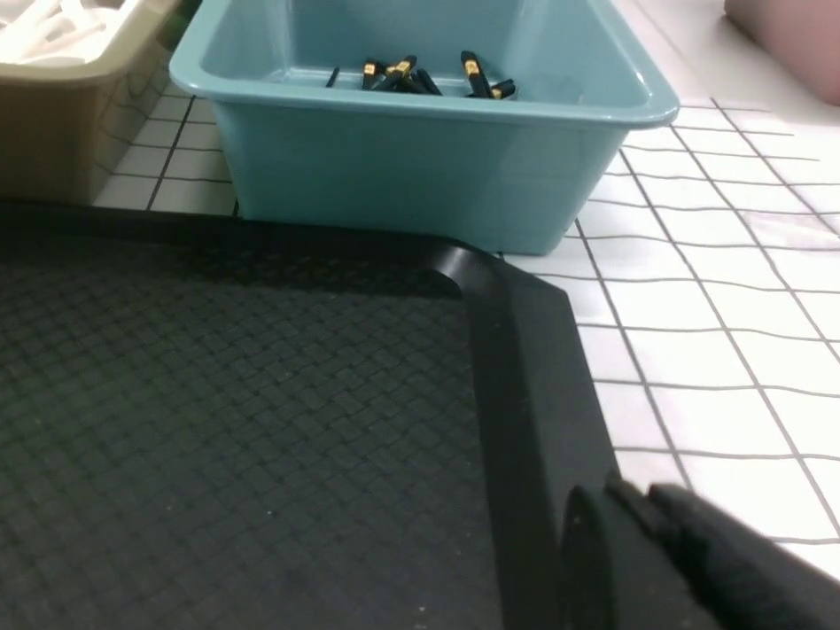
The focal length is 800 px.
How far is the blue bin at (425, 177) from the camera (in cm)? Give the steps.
True span ≈ 18.8 cm
Edges: (218, 128), (651, 128)
Apparent span = 651 - 218 = 433 px
Distance = focal length * true span / apparent span = 800 * 18.8 / 433 = 34.7 cm
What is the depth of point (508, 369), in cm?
31.8
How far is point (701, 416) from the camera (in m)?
0.325
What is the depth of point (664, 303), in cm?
38.9
